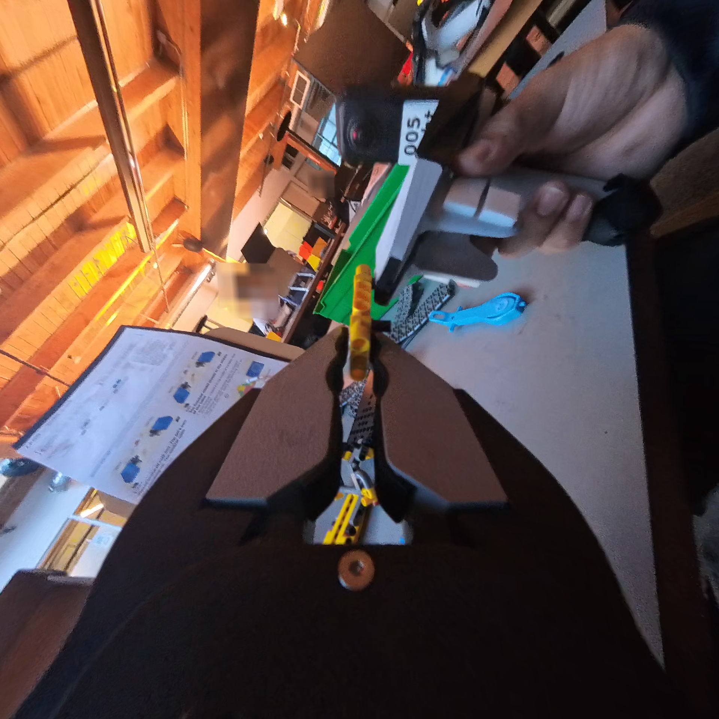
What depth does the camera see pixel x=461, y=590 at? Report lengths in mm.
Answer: 47 mm
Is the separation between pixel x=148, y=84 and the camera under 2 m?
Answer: no
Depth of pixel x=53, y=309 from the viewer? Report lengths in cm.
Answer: 409.2 cm
